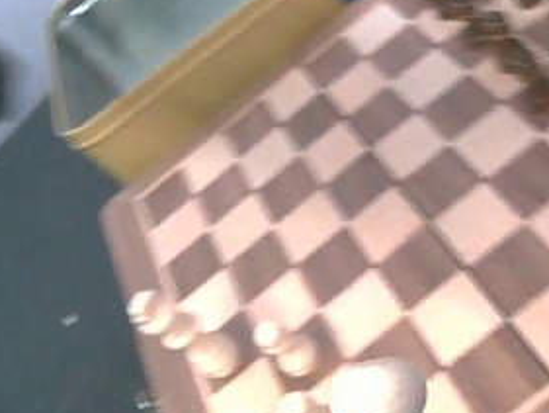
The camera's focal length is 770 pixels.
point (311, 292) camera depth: 328mm
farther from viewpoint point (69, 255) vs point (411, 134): point (69, 255)
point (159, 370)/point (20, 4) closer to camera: point (159, 370)
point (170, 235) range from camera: 411mm
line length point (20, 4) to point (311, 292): 492mm
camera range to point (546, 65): 325mm
